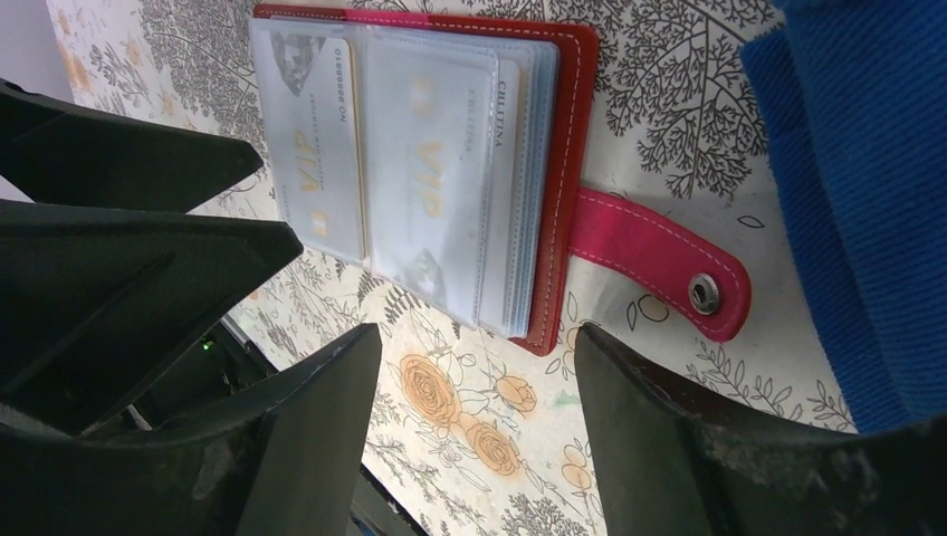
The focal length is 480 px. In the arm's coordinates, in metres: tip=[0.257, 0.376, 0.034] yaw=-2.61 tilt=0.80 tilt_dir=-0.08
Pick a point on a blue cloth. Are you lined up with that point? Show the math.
Blue cloth: pixel (847, 72)
Where the gripper would land, going straight down: (512, 308)
Offset right in the image ~ 0.075 m
Offset up in the image ~ 0.078 m
Image right, in the arm's axes = (cos(yaw), sin(yaw)) = (cos(-2.61), sin(-2.61)) = (-0.862, -0.507)
Image up, in the arm's axes = (-sin(yaw), cos(yaw)) = (0.507, -0.862)
Move = offset right * image right + offset up * image up = 0.075 * (-0.862, -0.507) + 0.078 * (0.507, -0.862) = (-0.025, -0.105) m
Target = tip + move = (0.257, 0.376) + (-0.025, -0.105) = (0.232, 0.271) m
Length of the move = sqrt((-0.025)**2 + (-0.105)**2) = 0.108 m
Lined up (within 0.02 m)? 0.108 >= 0.02, so no
